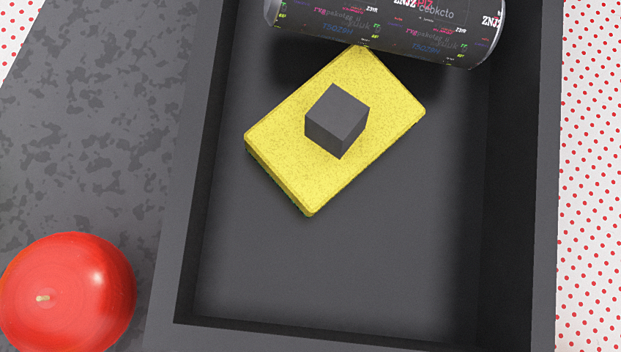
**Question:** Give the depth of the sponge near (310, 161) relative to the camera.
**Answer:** It's 32.4 cm away.

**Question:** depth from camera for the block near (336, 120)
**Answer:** Maybe 29.9 cm.

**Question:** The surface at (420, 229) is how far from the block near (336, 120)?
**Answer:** Around 10.2 cm, point to point.

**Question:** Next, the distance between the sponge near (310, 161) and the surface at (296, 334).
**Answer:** Straight line: 9.9 cm.

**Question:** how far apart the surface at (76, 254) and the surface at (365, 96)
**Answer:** About 18.4 cm apart.

